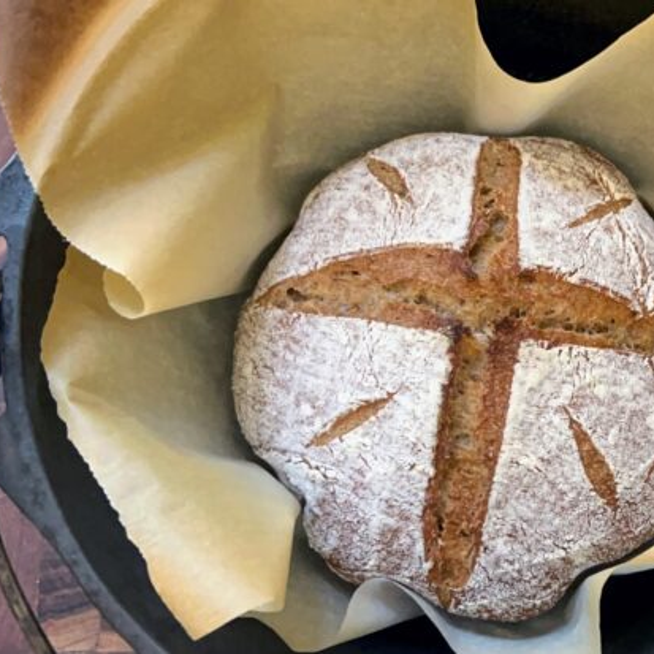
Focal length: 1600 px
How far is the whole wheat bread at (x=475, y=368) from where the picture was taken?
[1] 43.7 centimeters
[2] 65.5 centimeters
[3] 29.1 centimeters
[2]
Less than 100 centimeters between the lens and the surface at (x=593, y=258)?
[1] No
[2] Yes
[2]
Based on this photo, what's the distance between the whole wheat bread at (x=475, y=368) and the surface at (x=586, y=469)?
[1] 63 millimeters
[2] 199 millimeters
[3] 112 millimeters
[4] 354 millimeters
[1]
